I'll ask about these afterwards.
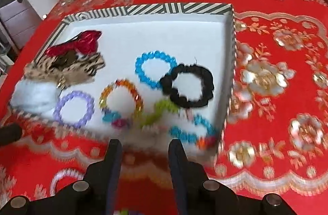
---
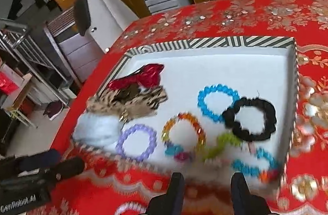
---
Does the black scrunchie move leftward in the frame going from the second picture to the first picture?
yes

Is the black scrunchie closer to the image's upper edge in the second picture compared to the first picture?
no

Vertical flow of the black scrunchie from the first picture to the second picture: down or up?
down

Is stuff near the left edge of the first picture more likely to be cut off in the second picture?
no

